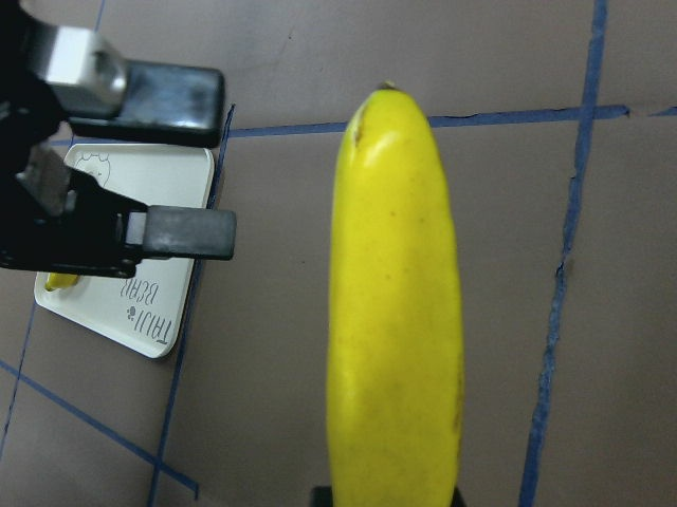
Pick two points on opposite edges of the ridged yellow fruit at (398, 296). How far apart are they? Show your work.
True span ≈ 3.3 cm
Opposite edges: (330, 296), (460, 296)
Span in the image = 460 − 330 = 130 px
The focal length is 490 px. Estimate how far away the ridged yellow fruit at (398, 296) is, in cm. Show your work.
Distance from the camera = focal length × true span / span in the image = 490 × 3.3 / 130 = 12.4 cm
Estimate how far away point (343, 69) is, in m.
0.502
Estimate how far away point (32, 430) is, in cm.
75.6
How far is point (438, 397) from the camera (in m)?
0.117
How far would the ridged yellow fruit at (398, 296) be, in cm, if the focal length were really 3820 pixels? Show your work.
Distance from the camera = focal length × true span / span in the image = 3820 × 3.3 / 130 = 97.0 cm
